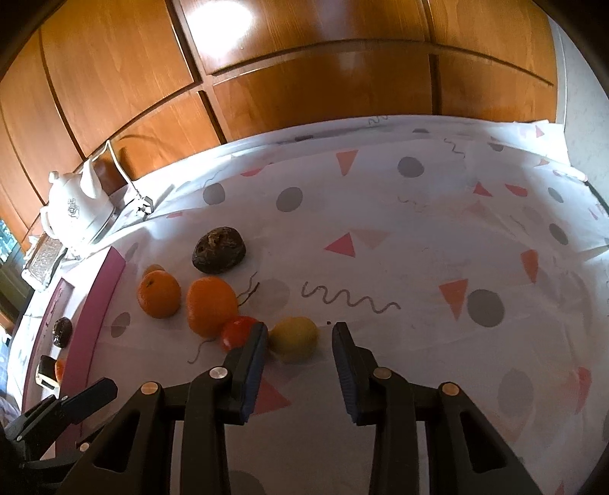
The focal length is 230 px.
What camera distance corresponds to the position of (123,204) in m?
0.402

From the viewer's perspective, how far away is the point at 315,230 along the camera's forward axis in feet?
0.668

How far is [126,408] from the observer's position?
0.164 ft

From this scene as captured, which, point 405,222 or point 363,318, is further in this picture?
point 405,222

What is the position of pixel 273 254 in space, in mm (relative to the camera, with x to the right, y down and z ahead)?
(-22, -9, 197)

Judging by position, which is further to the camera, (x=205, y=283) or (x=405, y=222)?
(x=405, y=222)

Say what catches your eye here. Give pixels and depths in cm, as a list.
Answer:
- cloth [419,236]: 17.2 cm
- yellow fruit [295,339]: 12.1 cm
- tomato [238,331]: 12.8 cm

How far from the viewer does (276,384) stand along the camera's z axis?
123 millimetres

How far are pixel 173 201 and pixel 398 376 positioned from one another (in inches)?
13.79

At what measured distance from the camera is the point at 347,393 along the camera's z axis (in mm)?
80

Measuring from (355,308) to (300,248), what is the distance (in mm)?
72

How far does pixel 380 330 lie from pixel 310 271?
0.069m

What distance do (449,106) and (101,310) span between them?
591mm

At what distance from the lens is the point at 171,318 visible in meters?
0.171

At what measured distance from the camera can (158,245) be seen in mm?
244

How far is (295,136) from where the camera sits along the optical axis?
0.341 metres

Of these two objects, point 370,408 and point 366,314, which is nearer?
point 370,408

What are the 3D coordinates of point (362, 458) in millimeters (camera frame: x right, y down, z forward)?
(31, 97, 85)
